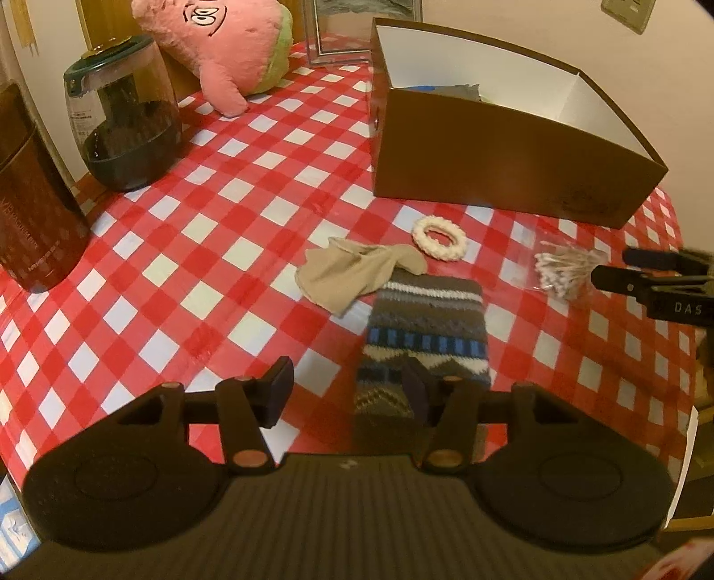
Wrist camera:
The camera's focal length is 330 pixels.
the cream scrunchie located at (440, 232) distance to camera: 29.3 cm.
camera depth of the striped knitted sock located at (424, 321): 23.7 cm.
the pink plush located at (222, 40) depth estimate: 30.1 cm.
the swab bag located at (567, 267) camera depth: 27.3 cm.
